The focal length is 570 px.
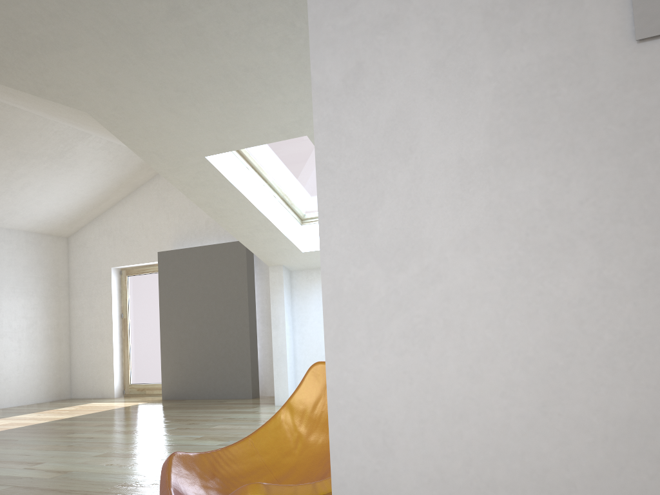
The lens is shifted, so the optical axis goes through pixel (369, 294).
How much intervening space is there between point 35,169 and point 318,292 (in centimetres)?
440

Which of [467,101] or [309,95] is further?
[309,95]

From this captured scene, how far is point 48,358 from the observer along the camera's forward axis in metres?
9.40

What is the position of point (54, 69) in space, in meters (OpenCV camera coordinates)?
(-2.38, -1.70, 4.33)

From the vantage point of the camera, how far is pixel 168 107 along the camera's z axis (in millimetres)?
4598

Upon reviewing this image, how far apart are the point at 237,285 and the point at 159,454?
161 inches

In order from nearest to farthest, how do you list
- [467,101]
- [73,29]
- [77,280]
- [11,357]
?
[467,101]
[73,29]
[11,357]
[77,280]

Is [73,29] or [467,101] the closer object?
[467,101]

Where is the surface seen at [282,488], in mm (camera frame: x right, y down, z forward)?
(-200, 445, 1313)

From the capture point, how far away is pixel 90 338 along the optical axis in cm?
963

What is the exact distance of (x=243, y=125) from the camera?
15.5ft

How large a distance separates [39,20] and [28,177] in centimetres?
479

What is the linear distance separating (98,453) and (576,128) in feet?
15.4

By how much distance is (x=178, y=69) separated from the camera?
13.8 feet

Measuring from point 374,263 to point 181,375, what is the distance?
27.3 feet

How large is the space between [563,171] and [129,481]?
11.6 ft

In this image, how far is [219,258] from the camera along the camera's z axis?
27.2 feet

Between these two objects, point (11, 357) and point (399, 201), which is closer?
point (399, 201)

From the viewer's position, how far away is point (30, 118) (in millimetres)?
6957

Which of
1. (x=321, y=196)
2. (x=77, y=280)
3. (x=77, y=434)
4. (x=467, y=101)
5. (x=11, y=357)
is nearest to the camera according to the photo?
(x=467, y=101)

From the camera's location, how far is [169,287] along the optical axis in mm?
8626

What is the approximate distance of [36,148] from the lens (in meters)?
7.50

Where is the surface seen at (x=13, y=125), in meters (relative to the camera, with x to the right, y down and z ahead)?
(-4.32, -2.06, 6.95)
